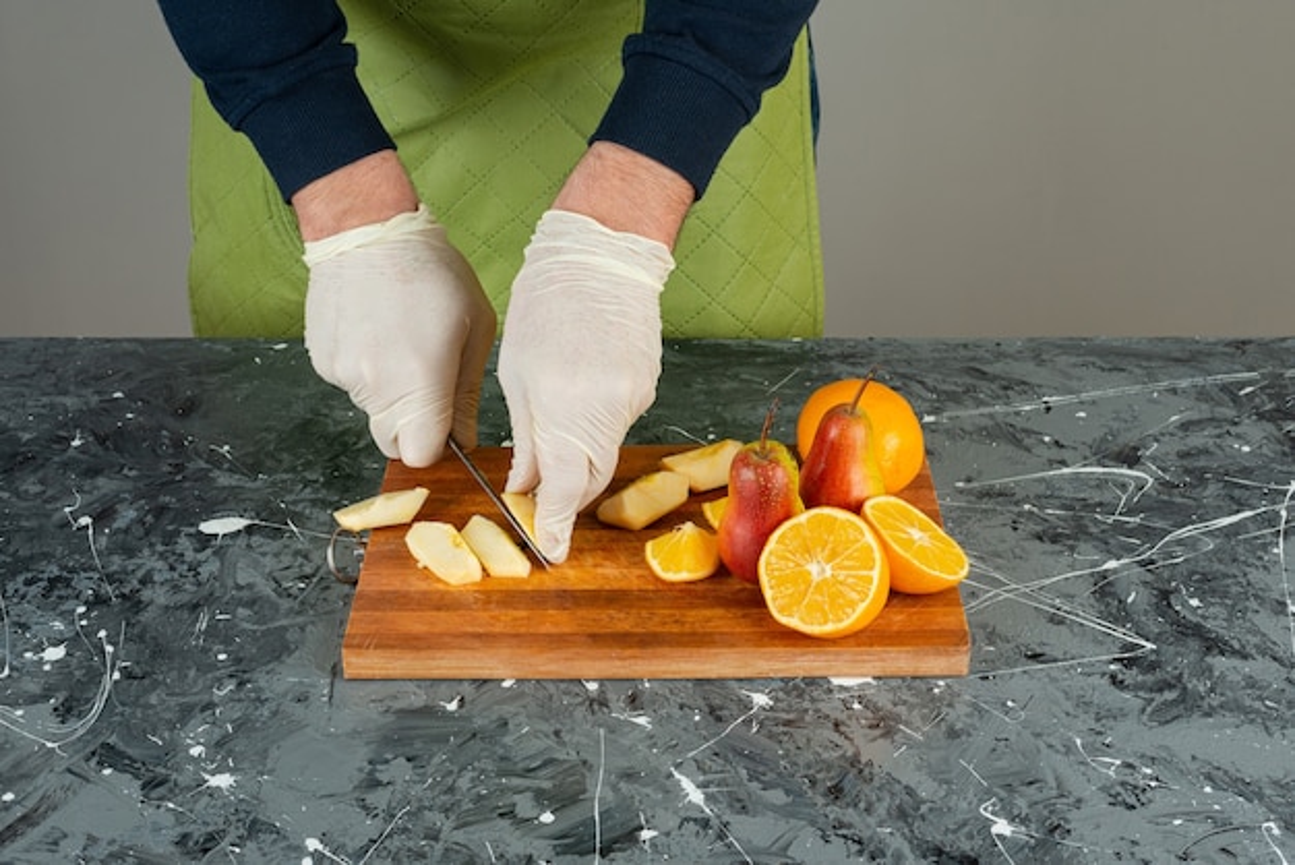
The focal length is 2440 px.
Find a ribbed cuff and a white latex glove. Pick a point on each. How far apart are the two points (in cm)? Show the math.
Ribbed cuff: pixel (673, 114), depth ≈ 145.5 cm
White latex glove: pixel (578, 361), depth ≈ 140.2 cm
Offset in the image plane ≈ 15.8 cm
Depth offset = 145.5 - 140.2 = 5.3 cm
Distance = sqrt(offset in the image plane^2 + depth offset^2) = sqrt(15.8^2 + 5.3^2) = 16.7 cm
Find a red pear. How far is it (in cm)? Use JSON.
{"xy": [758, 501], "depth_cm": 137.8}
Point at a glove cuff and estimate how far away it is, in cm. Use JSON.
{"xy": [600, 245], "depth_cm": 143.4}
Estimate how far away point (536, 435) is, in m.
1.417
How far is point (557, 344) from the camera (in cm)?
140.6
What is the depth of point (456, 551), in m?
1.403
